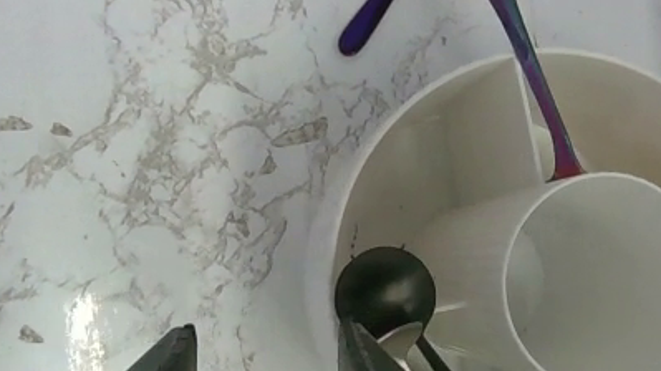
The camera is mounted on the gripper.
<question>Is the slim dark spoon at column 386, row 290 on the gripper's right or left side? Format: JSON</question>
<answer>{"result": "right"}</answer>
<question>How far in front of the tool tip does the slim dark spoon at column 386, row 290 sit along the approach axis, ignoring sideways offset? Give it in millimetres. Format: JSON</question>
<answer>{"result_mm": 35}</answer>
